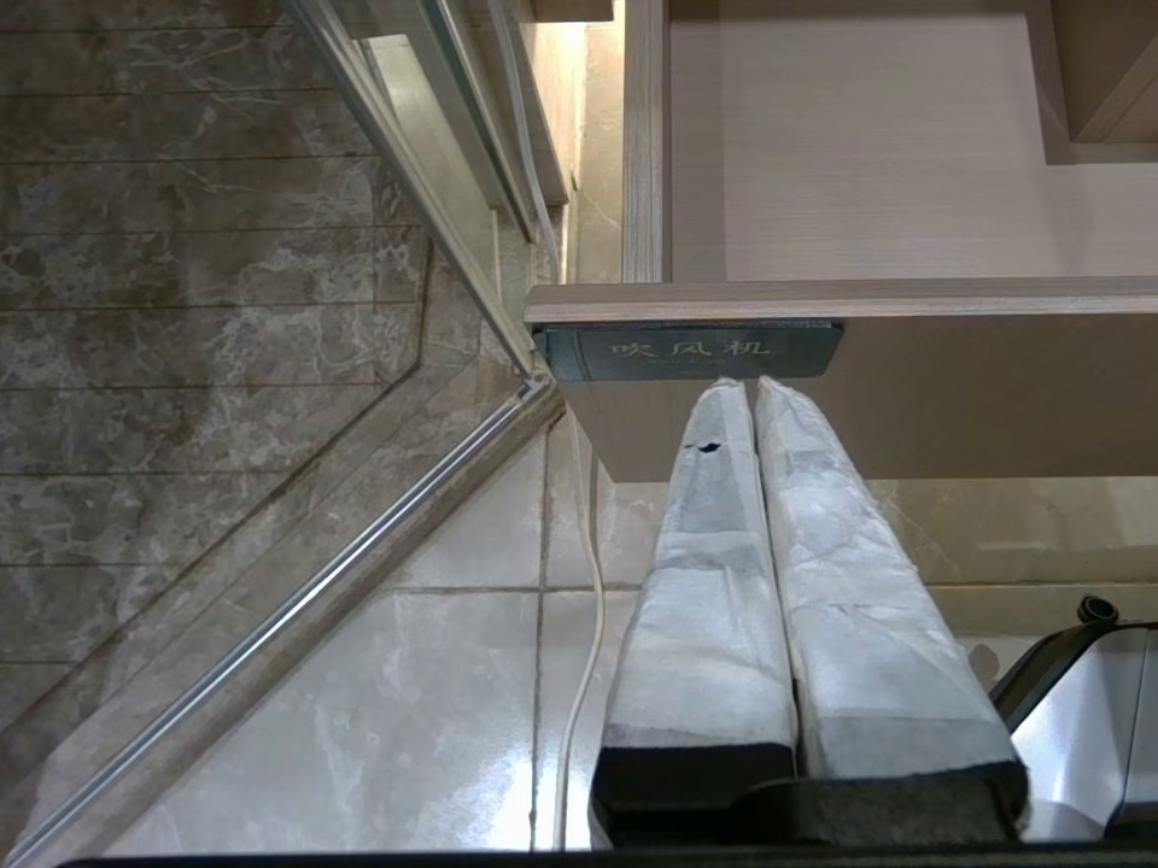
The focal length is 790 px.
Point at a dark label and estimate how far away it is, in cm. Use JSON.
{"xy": [692, 349], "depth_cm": 22.1}
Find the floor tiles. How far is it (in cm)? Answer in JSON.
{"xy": [390, 675], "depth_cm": 50.8}
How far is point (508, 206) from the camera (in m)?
0.493
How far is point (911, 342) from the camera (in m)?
0.227
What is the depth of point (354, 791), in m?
0.488
